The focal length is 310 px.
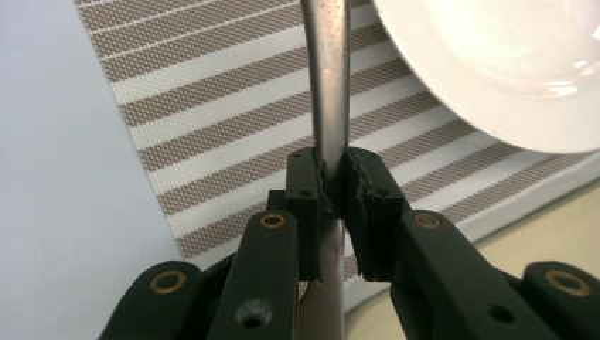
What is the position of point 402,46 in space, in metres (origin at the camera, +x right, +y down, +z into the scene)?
(0.046, -0.055, 0.137)

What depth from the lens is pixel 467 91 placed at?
0.147 meters

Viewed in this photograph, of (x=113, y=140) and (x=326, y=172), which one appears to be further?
(x=113, y=140)

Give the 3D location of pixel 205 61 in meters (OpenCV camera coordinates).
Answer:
(-0.047, -0.054, 0.154)

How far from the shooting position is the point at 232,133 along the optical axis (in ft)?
0.510

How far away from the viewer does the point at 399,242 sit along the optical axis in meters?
0.074

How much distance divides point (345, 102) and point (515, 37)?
0.157 m

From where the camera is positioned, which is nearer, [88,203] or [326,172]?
[326,172]

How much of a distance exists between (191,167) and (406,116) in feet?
0.394

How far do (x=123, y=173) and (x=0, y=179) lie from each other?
5.0cm

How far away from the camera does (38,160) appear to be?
0.454 feet

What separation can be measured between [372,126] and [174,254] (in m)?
0.122

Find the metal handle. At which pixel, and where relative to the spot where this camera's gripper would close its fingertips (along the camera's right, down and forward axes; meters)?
(330, 106), offset (-0.001, -0.021, -0.018)

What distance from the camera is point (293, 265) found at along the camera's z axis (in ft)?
0.198

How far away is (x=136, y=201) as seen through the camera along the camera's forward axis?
0.479 ft

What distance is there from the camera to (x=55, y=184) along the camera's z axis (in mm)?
139

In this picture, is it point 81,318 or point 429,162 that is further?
point 429,162

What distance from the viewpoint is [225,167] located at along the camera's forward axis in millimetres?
155
